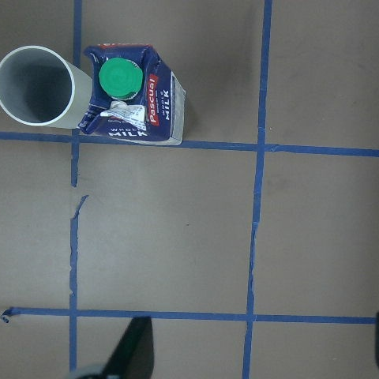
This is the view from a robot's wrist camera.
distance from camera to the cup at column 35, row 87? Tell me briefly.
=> 0.456 metres, roughly.
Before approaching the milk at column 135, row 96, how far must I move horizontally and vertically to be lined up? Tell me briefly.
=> Translate 0.093 metres to the left and 0.118 metres up.
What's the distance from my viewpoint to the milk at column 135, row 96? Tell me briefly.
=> The camera is 0.300 metres from the milk at column 135, row 96.
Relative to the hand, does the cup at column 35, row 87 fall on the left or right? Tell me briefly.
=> That's left.
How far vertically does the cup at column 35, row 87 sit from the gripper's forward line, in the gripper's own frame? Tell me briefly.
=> That's 0.151 metres up, gripper frame.
